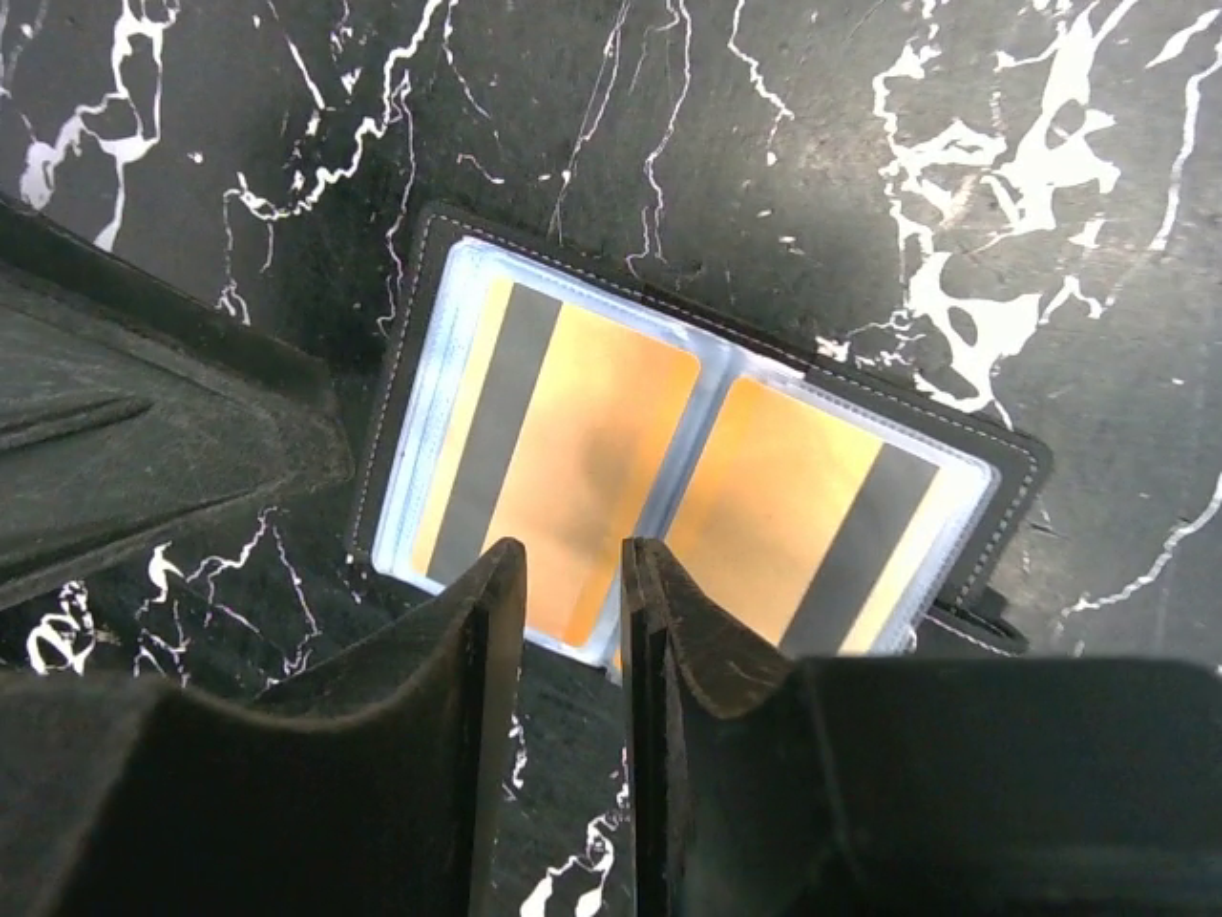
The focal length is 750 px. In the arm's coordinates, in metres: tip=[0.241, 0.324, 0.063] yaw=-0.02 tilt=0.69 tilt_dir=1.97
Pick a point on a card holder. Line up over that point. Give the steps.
Card holder: pixel (569, 411)
Spot straight below the gripper: (622, 497)
Error right in the image ≈ -0.013 m
Error up in the image ≈ 0.021 m
Image right, in the arm's axes = (cos(yaw), sin(yaw)) = (cos(-0.02), sin(-0.02)) = (1.000, -0.020)
Image up, in the arm's axes = (-sin(yaw), cos(yaw)) = (0.020, 1.000)
Move = error right × image right + error up × image up = -0.013 × (1.000, -0.020) + 0.021 × (0.020, 1.000) = (-0.013, 0.021) m
New position = tip + move = (0.241, 0.324) + (-0.013, 0.021) = (0.228, 0.345) m
Length of the move = √((-0.013)² + 0.021²) = 0.025 m
Lined up before the move (within 0.02 m)? 0.025 ≥ 0.02, so no
